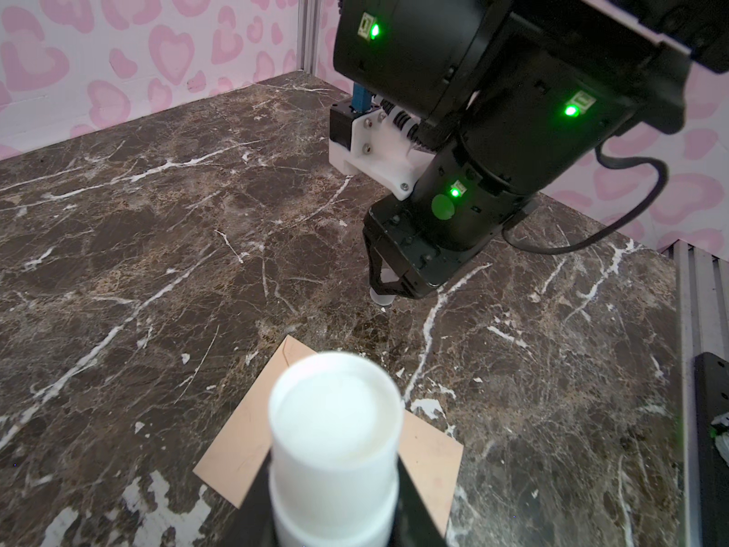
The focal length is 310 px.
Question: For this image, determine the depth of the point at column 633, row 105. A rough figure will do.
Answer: Approximately 5 inches

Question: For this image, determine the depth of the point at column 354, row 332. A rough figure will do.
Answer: Approximately 11 inches

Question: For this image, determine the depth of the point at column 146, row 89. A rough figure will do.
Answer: Approximately 17 inches

